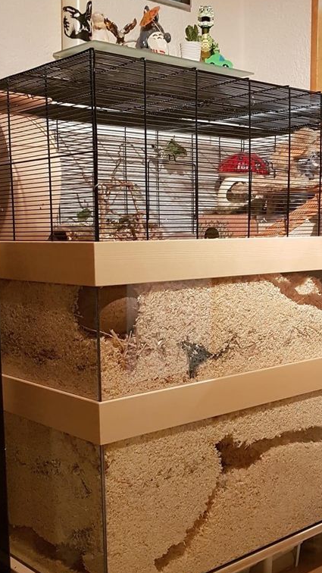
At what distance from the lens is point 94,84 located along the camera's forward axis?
1406 millimetres

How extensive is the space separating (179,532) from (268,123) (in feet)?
3.67

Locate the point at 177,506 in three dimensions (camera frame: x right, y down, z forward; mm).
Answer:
(36, 476, 1552)

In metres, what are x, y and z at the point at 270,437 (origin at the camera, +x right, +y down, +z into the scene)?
(0.26, 0.37, 1.74)

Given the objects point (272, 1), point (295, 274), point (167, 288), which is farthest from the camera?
point (272, 1)

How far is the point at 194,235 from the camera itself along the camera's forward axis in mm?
1705

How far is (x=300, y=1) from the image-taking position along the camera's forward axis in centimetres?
245

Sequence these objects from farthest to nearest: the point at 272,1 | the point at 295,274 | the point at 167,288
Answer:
the point at 272,1 → the point at 295,274 → the point at 167,288

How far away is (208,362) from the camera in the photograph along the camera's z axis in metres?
1.60

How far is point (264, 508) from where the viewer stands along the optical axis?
1.74 metres

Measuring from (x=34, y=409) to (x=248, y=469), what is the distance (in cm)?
52

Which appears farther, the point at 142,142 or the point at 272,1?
the point at 272,1

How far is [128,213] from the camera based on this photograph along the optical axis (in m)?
1.59

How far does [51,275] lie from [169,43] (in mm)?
1021

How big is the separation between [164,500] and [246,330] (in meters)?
0.43

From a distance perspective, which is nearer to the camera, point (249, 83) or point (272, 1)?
point (249, 83)

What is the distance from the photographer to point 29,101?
1.69 meters

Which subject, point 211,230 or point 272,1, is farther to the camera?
point 272,1

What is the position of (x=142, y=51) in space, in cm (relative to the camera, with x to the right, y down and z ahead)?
(-5, -61, 195)

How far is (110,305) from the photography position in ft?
4.66

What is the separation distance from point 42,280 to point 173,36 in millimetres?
1195

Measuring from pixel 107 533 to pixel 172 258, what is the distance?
568mm

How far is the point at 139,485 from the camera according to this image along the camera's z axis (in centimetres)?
148
